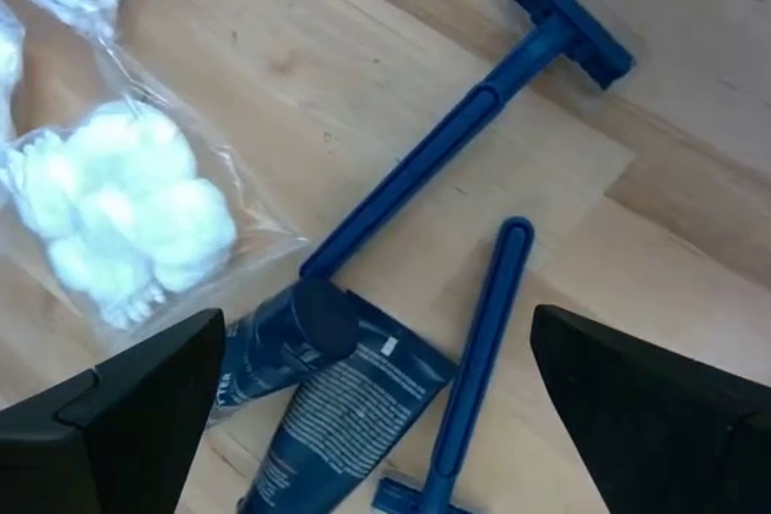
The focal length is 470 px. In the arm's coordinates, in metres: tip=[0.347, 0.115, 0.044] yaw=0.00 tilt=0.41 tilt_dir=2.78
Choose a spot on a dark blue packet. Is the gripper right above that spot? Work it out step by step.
Dark blue packet: pixel (362, 401)
Spot straight below the gripper: (436, 277)
Error right in the image: about -0.021 m
Error up in the image: about -0.044 m
Image right, in the arm's axes = (cos(yaw), sin(yaw)) = (cos(0.00), sin(0.00)) = (1.000, 0.000)
Image up, in the arm's axes = (-sin(yaw), cos(yaw)) = (0.000, 1.000)
Move = error right * image right + error up * image up = -0.021 * (1.000, 0.000) + (-0.044) * (0.000, 1.000) = (-0.021, -0.044) m
Goal = tip + move = (0.347, 0.115) + (-0.021, -0.044) = (0.326, 0.071) m
Distance to move = sqrt((-0.021)^2 + (-0.044)^2) = 0.049 m
Lined up (within 0.02 m)? 0.049 >= 0.02, so no
